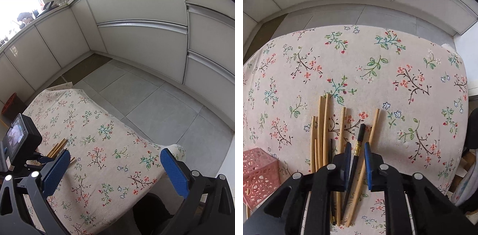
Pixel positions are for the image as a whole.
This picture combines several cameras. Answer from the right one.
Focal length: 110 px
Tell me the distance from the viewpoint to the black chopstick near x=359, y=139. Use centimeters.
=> It's roughly 13.9 cm from the lens.
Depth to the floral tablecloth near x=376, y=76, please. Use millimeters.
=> 140 mm, roughly.
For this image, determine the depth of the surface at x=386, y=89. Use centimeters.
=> 14.0 cm.
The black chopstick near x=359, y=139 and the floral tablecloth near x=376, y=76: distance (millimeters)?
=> Looks like 85 mm.
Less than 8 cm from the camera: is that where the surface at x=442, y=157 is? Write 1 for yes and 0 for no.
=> 0
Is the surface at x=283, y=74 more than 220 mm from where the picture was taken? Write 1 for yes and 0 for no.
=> 0
